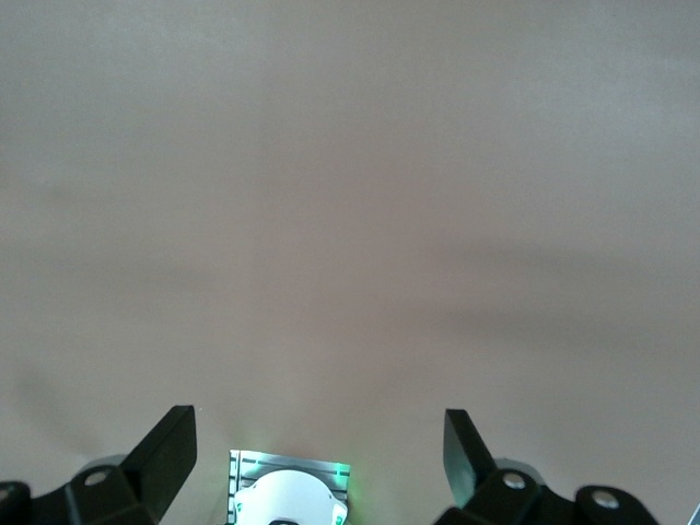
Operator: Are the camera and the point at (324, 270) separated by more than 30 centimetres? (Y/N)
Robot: Y
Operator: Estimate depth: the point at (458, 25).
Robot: 48.3 centimetres, roughly.
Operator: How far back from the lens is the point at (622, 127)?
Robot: The camera is 51.3 centimetres from the point at (622, 127).
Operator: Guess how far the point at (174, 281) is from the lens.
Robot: The depth is 59.3 centimetres.
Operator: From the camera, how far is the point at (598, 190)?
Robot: I'd estimate 53.7 centimetres.
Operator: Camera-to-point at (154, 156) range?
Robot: 54.0 centimetres.
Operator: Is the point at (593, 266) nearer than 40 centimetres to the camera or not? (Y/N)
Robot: N
